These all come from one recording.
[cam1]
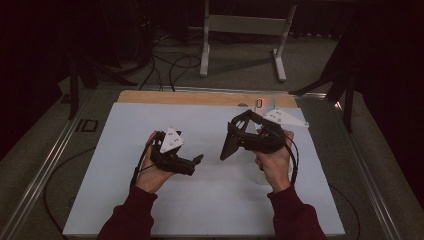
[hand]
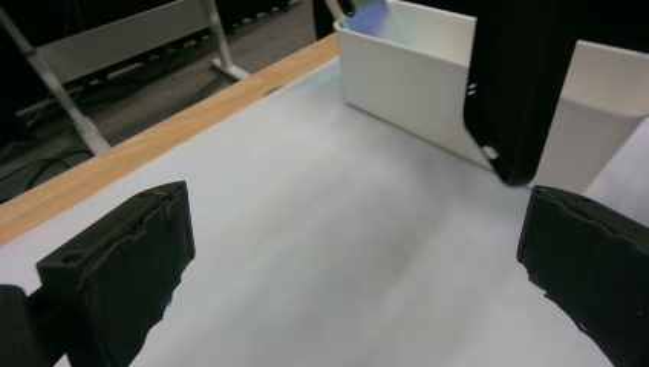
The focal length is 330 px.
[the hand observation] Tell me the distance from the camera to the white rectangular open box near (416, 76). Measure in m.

approx. 0.306m

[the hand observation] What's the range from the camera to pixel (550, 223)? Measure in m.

approx. 0.080m

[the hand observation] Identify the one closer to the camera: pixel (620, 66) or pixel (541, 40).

pixel (541, 40)

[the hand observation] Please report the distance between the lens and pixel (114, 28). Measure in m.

approx. 1.384m

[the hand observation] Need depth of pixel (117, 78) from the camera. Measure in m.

approx. 1.893m

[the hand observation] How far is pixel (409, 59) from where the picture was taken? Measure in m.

approx. 0.302m

